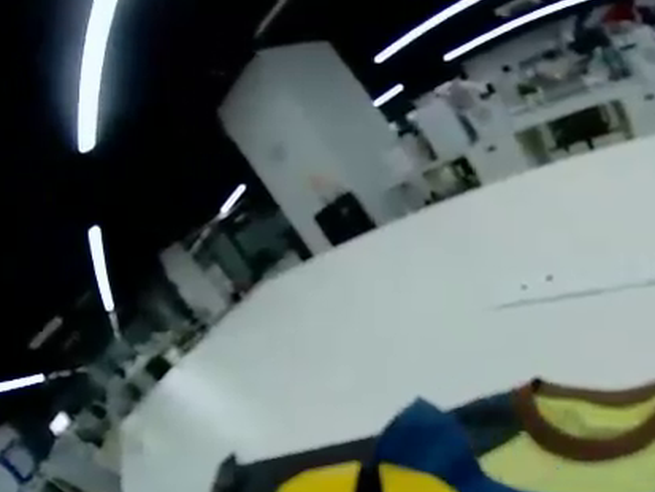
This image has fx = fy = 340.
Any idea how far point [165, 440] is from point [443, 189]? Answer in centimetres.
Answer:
Best guess: 297.9 centimetres.
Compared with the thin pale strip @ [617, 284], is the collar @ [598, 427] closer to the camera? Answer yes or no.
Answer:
Yes.
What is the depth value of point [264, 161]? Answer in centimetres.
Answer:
The depth is 311.6 centimetres.
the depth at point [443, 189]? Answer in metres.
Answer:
Point [443, 189] sits about 3.013 metres away.
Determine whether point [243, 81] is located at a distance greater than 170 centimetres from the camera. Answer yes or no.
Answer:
Yes.
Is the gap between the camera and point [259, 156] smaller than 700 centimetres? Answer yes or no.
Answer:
Yes.
